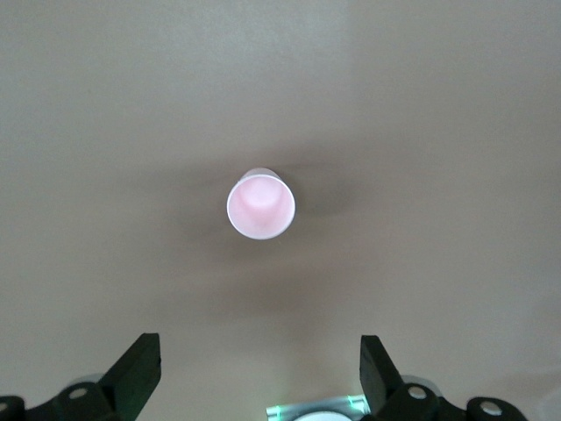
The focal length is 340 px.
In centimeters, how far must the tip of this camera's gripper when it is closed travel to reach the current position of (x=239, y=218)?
25.3

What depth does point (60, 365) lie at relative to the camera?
531mm

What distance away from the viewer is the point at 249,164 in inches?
17.61

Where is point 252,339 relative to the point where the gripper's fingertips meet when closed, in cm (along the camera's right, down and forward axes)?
(-4.0, 13.9, 37.9)

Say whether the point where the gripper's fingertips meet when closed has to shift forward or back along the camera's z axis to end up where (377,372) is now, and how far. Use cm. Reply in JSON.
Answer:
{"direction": "back", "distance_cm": 4.3}

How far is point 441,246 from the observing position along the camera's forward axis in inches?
20.15

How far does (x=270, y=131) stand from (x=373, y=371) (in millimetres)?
353

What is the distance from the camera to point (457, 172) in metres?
0.473

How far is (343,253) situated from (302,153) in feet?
0.530

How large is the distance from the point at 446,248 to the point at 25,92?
59.6cm

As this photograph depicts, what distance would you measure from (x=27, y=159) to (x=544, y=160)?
2.275 feet

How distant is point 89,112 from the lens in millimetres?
409

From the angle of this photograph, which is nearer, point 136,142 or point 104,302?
point 136,142

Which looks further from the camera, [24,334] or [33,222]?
[24,334]

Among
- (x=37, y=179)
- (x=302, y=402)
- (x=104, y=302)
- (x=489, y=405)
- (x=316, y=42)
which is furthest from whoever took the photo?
(x=302, y=402)

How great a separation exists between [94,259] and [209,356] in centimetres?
23.4

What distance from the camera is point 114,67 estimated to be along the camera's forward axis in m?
0.394

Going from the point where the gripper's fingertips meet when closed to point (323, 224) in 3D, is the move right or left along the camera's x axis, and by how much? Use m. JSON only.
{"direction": "right", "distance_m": 0.067}

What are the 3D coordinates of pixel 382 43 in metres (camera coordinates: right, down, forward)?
(0.120, -0.207, 0.409)

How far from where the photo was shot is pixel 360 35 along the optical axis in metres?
0.404

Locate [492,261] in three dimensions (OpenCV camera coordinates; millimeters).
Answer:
(328, 74, 528)

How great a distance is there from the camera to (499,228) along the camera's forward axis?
0.510m

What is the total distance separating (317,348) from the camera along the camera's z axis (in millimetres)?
560

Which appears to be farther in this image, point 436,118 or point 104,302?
point 104,302

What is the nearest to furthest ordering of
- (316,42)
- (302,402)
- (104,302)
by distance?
(316,42) → (104,302) → (302,402)

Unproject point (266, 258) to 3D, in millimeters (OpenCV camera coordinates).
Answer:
(-25, 64, 496)

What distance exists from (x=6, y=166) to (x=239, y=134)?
29.5cm
